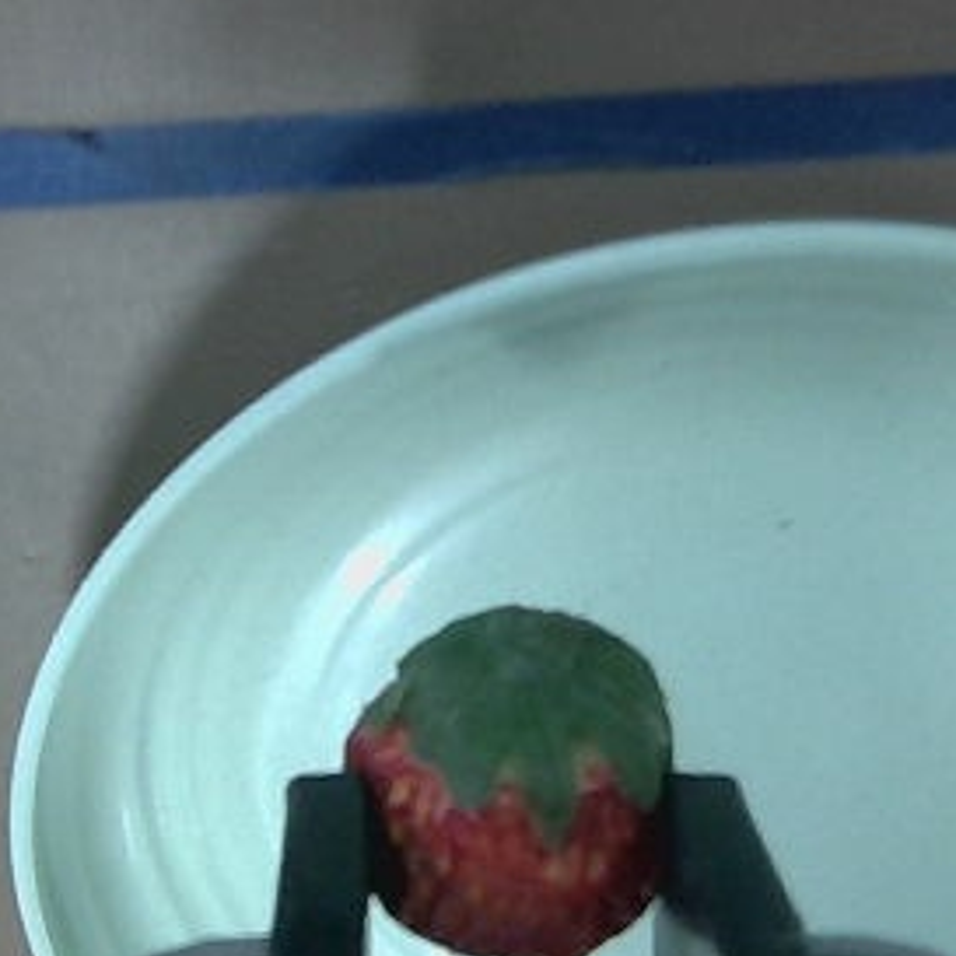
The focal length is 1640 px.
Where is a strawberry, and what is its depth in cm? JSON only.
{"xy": [509, 754], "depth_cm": 14.4}
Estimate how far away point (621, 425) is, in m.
0.200
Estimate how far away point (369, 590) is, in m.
0.214
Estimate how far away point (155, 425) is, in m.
0.213
